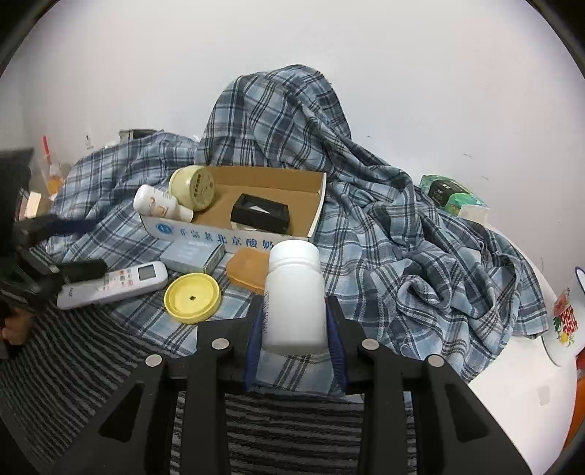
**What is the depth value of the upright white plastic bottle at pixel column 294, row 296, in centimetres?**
~10.4 centimetres

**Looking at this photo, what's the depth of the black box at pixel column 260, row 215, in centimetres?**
~25.7 centimetres

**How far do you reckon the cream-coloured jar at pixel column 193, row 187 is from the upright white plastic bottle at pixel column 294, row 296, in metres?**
~0.268 metres

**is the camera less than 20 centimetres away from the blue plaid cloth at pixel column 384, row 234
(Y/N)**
N

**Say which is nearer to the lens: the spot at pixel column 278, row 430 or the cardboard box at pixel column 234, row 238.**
the spot at pixel column 278, row 430

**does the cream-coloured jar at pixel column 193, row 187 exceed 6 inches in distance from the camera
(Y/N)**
Y

